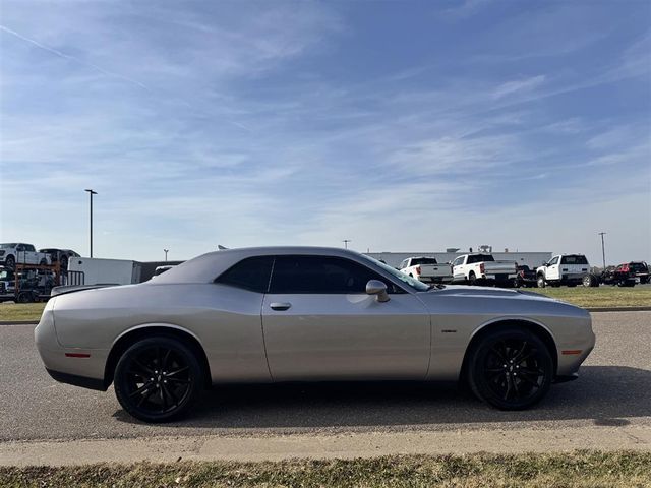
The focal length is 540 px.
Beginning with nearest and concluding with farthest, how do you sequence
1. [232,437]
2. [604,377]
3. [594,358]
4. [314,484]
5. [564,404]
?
[314,484] → [232,437] → [564,404] → [604,377] → [594,358]

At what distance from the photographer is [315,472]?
339cm

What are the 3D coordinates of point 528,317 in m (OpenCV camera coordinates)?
(1.83, 0.67, 4.88)

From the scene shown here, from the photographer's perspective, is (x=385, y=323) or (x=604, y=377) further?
(x=604, y=377)

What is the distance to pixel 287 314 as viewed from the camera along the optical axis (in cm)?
469

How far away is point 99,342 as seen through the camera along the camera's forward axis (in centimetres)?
471

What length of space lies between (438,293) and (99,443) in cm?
311

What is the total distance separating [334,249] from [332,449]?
190 cm

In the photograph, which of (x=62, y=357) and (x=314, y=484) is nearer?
(x=314, y=484)

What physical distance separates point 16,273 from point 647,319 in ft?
95.0

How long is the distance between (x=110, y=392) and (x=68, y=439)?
5.18 feet

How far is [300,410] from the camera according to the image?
4984 mm

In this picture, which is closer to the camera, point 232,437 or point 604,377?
point 232,437

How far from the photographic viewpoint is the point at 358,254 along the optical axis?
16.7 ft

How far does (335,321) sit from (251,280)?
867 millimetres

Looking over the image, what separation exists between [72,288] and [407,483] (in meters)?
3.89

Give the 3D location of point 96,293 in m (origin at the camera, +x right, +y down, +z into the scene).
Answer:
(-2.06, 0.44, 4.86)

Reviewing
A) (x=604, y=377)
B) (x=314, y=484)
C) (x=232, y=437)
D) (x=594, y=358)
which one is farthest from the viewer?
(x=594, y=358)

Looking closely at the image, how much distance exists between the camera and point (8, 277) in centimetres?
2917

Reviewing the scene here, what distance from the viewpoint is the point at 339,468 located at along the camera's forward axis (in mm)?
3441

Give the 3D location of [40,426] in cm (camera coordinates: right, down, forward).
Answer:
(-247, 158, 467)

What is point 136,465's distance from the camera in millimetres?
3576

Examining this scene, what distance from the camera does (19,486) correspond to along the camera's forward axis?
3297 mm
